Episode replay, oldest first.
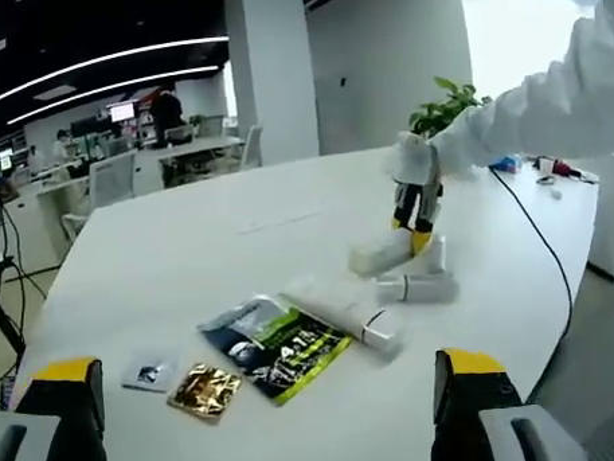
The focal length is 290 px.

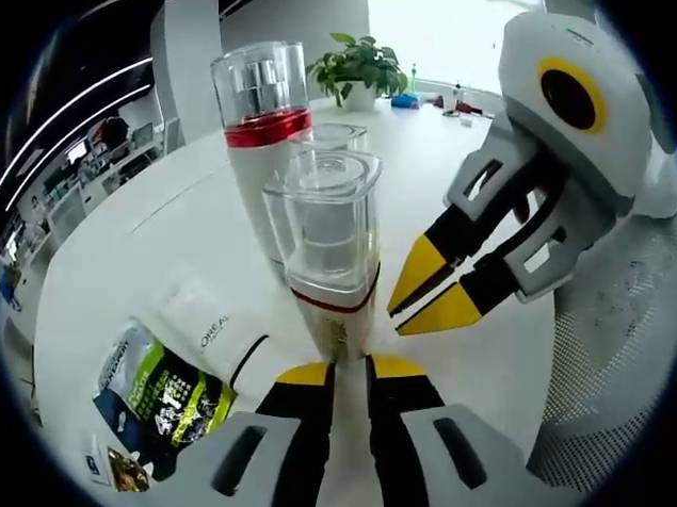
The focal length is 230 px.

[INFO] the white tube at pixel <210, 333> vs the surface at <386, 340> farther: The surface at <386, 340>
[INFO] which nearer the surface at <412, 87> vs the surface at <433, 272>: The surface at <433, 272>
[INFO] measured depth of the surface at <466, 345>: 5 inches
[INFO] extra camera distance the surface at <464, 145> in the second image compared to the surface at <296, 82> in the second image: 14 inches
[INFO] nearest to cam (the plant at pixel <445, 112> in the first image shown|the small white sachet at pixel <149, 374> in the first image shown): The small white sachet
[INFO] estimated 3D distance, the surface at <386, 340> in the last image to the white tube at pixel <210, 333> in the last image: 5 inches
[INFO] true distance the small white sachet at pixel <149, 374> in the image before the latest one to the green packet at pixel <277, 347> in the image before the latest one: 6 inches
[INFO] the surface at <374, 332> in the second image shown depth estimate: 6 inches
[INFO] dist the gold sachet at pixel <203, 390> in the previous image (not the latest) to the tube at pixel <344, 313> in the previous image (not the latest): 7 inches
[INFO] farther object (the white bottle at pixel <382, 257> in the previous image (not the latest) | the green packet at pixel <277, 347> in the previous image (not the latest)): The white bottle
